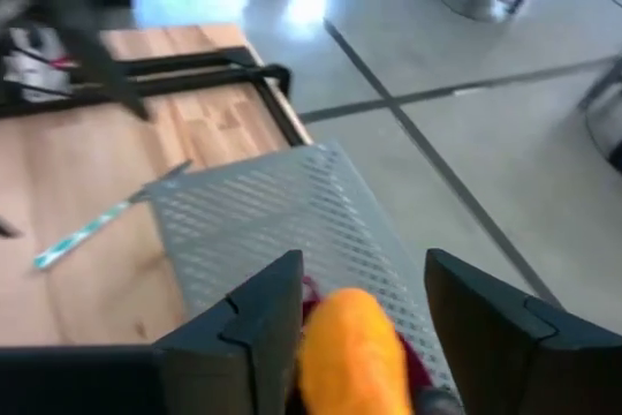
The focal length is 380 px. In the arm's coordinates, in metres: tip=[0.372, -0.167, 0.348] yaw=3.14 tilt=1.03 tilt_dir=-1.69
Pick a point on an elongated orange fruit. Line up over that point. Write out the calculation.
Elongated orange fruit: at (354, 380)
Where the gripper would land: (322, 361)
Error right in the picture ≈ 0.012 m
Error up in the picture ≈ -0.012 m
Picture right, in the arm's axes = (cos(yaw), sin(yaw)) = (cos(3.14), sin(3.14)) = (-1.000, 0.002)
Picture up, in the arm's axes = (-sin(yaw), cos(yaw)) = (-0.002, -1.000)
Move = error right × picture right + error up × picture up = 0.012 × (-1.000, 0.002) + (-0.012) × (-0.002, -1.000) = (-0.012, 0.012) m
Target = tip + move = (0.372, -0.167) + (-0.012, 0.012) = (0.360, -0.155) m
Distance to move = √((-0.012)² + 0.012²) = 0.017 m
Lined up before moving (within 0.02 m)? 0.017 < 0.02, so yes
